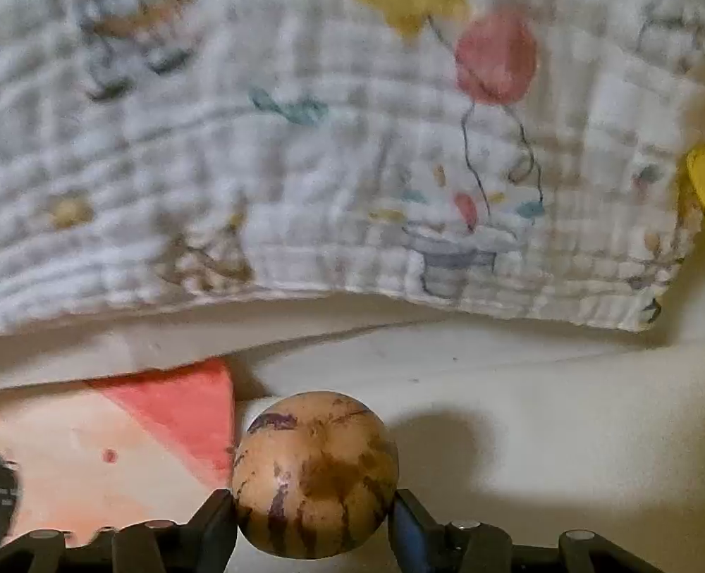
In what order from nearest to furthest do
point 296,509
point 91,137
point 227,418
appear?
point 296,509 → point 91,137 → point 227,418

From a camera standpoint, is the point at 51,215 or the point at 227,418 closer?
the point at 51,215

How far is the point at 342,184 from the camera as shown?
150mm

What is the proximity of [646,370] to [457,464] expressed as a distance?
3.79 inches

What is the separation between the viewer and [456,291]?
0.167m

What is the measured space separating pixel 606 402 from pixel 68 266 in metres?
0.211

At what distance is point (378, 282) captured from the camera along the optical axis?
0.167 metres

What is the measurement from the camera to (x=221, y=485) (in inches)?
7.53

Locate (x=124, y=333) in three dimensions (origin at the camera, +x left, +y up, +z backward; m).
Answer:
(0.090, -0.016, -0.196)

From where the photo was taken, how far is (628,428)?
0.595 ft

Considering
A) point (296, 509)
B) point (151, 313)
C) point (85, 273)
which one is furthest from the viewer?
point (151, 313)

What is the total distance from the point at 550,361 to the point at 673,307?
6.2 centimetres

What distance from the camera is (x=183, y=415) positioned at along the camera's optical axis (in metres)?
0.215

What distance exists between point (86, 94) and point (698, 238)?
8.46 inches

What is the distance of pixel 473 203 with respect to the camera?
150 mm

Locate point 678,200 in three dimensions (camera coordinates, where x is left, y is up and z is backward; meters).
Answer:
(-0.107, 0.033, -0.149)

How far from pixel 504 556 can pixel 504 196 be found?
102 mm

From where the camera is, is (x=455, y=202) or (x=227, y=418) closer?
(x=455, y=202)

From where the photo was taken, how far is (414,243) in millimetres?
159

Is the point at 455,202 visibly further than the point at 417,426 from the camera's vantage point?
No

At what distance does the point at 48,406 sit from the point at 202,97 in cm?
18.3

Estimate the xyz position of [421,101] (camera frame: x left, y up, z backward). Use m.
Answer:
(-0.019, 0.050, -0.135)

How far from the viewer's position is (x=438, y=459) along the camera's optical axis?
0.615 feet
